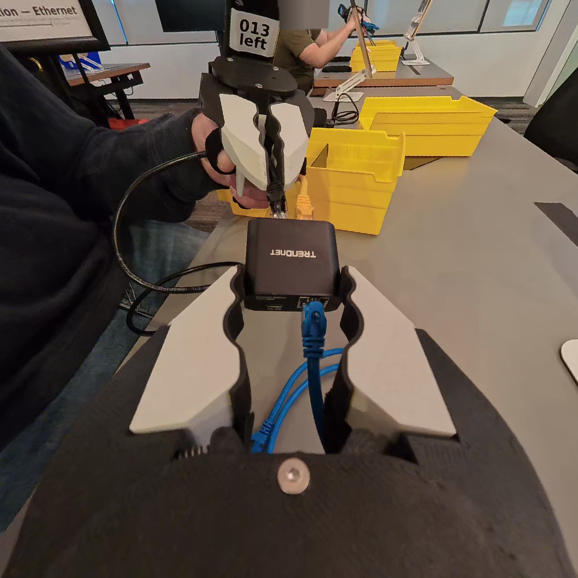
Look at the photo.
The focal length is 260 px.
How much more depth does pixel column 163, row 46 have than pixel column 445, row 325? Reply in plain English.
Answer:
From the camera, pixel column 163, row 46 is more distant than pixel column 445, row 325 by 3.80 metres.
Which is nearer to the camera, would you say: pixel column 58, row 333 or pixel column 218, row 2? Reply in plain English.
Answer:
Comparing pixel column 58, row 333 and pixel column 218, row 2, the smaller distance from the camera belongs to pixel column 58, row 333.
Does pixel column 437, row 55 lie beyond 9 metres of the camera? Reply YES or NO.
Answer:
NO
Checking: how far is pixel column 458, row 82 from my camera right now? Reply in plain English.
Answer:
Judging by eye, pixel column 458, row 82 is 3.96 metres from the camera.
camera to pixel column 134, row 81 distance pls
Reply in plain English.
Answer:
In this image, the depth of pixel column 134, row 81 is roughly 2.54 metres.
